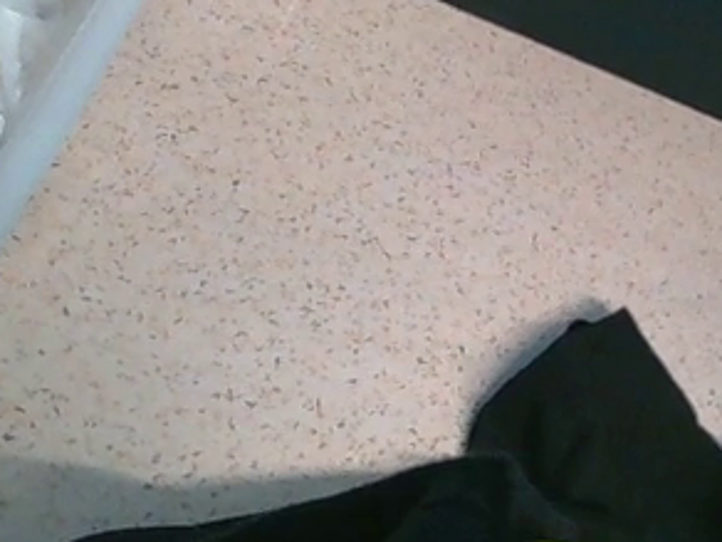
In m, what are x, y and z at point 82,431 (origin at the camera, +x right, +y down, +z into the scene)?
(-0.104, 0.061, 0.385)

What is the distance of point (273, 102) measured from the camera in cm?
52.1

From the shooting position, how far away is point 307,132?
51.9cm

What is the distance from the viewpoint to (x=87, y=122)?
46.4 cm

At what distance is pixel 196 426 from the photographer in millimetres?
405

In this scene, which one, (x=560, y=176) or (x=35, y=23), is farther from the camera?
(x=560, y=176)

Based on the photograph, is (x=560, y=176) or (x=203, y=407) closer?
(x=203, y=407)

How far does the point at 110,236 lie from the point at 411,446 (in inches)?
6.38

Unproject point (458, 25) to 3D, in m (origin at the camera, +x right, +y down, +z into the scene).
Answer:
(0.065, -0.161, 0.629)

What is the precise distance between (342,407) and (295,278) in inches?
2.65

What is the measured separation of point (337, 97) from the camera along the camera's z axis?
0.544 m

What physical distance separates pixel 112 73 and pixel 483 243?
209mm

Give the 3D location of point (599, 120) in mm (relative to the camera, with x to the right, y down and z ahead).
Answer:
(164, -103, 643)

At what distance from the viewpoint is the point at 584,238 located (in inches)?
22.44

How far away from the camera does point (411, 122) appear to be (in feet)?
1.838

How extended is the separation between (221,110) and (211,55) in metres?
0.037

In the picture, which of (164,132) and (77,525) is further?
(164,132)

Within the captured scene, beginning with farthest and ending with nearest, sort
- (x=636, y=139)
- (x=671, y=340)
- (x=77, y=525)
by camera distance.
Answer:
1. (x=636, y=139)
2. (x=671, y=340)
3. (x=77, y=525)

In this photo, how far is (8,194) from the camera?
0.309 meters

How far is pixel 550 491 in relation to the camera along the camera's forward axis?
1.445ft

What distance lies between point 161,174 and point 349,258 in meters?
0.097

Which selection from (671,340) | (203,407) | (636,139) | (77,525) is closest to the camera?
(77,525)

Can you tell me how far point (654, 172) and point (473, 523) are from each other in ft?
1.943
